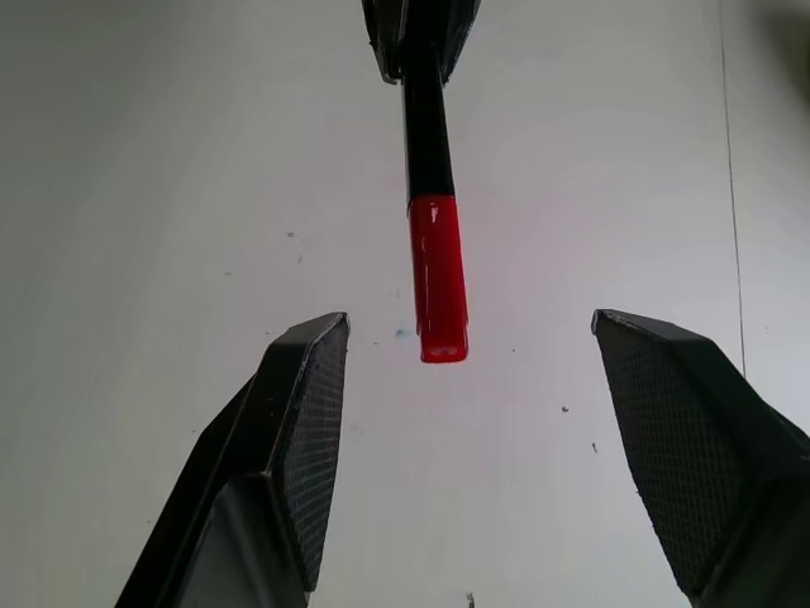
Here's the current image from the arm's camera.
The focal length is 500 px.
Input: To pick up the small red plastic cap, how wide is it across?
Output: Maybe 1.0 centimeters.
